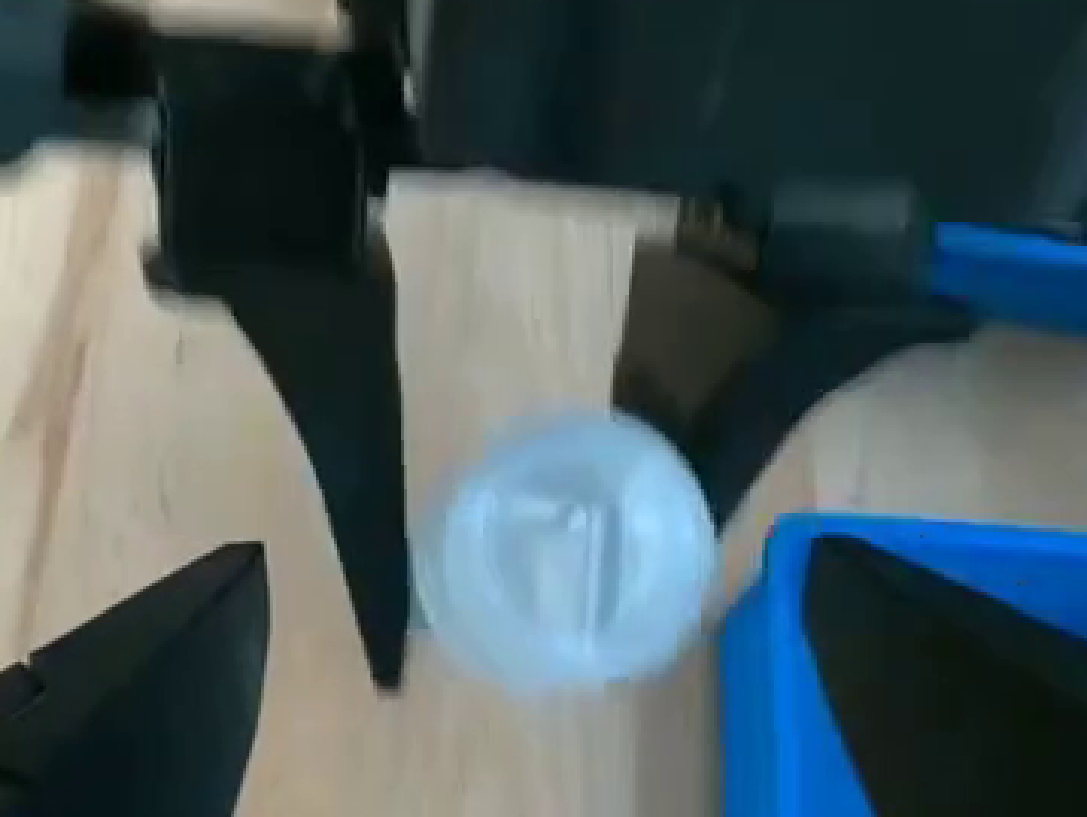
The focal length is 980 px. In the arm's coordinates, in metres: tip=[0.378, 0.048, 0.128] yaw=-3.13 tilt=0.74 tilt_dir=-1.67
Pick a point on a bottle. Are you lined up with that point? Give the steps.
Bottle: pixel (563, 554)
Going straight down, the gripper lands at: (540, 576)
Gap right in the picture ≈ 0.002 m
Gap up in the picture ≈ 0.002 m
Picture right, in the arm's axes = (cos(yaw), sin(yaw)) = (cos(-3.13), sin(-3.13)) = (-1.000, -0.012)
Picture up, in the arm's axes = (-sin(yaw), cos(yaw)) = (0.012, -1.000)
Move = gap right * picture right + gap up * picture up = 0.002 * (-1.000, -0.012) + 0.002 * (0.012, -1.000) = (-0.002, -0.002) m
Goal = tip + move = (0.378, 0.048) + (-0.002, -0.002) = (0.376, 0.046) m
Distance to move = sqrt((-0.002)^2 + (-0.002)^2) = 0.003 m
Lined up (within 0.02 m)? 0.003 < 0.02, so yes
